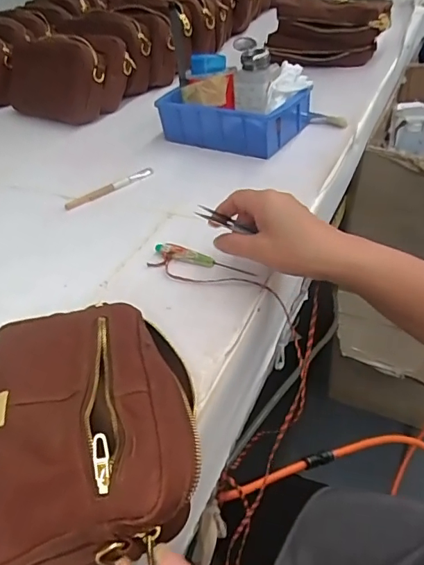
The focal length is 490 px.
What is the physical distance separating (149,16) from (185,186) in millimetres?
451

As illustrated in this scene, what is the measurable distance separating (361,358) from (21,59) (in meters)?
0.87

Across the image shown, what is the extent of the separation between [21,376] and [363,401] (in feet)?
3.35

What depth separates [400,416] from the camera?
46.71 inches

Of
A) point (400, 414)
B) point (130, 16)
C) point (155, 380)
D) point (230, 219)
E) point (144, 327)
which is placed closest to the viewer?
point (155, 380)

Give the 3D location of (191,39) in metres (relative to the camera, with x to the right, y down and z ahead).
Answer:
(-0.042, -0.492, 0.968)

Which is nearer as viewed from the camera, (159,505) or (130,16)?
(159,505)

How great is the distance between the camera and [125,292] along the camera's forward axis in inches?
19.31

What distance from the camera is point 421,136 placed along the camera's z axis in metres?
1.08

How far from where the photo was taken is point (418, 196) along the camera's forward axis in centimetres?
79.9

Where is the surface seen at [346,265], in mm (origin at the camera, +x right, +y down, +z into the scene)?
(108, -14, 392)

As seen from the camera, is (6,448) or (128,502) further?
(6,448)

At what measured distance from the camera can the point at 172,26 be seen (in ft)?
3.00

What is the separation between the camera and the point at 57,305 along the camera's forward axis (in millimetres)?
489

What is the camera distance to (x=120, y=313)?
386 millimetres

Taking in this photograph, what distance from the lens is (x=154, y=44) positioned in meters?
0.90

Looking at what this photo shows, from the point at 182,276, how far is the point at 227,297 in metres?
0.06

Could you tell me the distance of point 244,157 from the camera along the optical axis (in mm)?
678

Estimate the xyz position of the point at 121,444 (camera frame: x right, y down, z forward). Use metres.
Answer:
(-0.053, 0.094, 0.289)

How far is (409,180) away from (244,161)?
0.29 metres

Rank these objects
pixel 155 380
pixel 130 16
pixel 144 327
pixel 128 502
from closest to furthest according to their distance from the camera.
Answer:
pixel 128 502, pixel 155 380, pixel 144 327, pixel 130 16

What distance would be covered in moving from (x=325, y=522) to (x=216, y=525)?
105mm

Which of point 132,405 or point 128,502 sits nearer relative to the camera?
point 128,502
